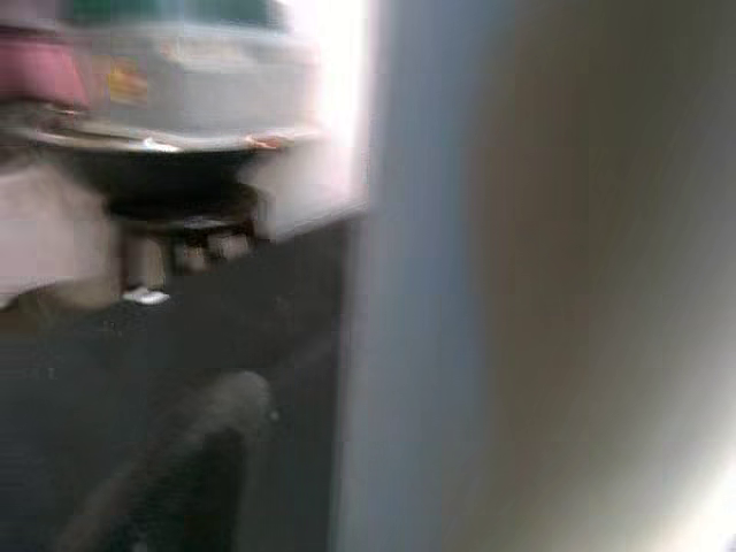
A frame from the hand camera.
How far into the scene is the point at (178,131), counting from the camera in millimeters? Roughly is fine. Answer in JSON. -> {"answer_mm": 685}
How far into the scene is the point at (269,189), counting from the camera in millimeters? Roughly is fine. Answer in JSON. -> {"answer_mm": 892}
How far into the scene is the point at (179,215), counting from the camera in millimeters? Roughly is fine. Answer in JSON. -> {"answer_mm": 753}
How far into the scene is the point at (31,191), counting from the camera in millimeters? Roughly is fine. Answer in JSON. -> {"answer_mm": 816}
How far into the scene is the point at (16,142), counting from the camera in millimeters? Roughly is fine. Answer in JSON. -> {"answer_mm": 786}
